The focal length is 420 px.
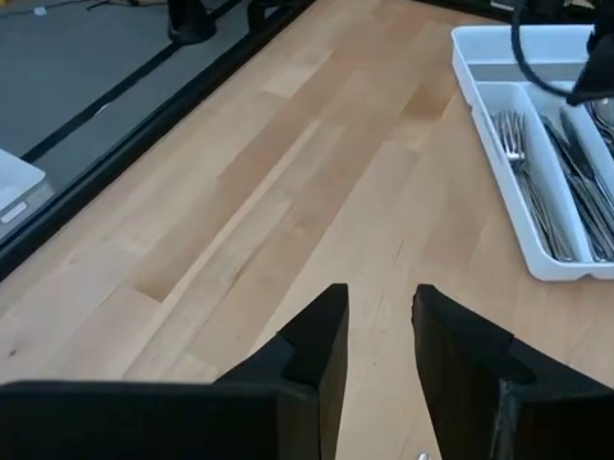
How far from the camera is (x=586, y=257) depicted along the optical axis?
36.4 cm

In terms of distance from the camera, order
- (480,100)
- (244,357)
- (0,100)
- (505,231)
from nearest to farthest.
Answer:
(244,357) < (505,231) < (480,100) < (0,100)

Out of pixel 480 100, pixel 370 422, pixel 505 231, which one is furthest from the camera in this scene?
pixel 480 100

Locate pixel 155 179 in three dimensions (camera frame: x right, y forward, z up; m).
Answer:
(-0.168, 0.471, 0.056)

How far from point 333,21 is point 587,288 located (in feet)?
1.779

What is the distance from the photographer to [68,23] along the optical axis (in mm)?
2504

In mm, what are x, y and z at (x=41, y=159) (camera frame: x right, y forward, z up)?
(-1110, 1788, 298)

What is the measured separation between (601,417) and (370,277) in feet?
1.148

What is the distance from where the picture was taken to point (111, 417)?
1.43 inches

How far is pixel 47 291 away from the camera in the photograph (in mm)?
390

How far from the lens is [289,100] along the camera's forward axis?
549mm

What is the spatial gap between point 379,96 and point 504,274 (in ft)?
0.959

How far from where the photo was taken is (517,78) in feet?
1.843

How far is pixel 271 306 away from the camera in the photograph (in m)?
0.372

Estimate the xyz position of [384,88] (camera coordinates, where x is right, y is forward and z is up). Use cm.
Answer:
(10.6, 55.9, 19.2)

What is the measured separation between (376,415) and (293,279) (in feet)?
0.456

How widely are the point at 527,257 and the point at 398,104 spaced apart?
0.875ft

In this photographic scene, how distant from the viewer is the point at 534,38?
22.18 inches

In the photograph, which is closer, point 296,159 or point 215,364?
point 215,364

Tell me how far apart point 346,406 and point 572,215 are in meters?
0.280

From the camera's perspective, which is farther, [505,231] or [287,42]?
[287,42]

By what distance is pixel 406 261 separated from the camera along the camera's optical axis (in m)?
0.394

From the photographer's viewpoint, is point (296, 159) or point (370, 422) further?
point (296, 159)
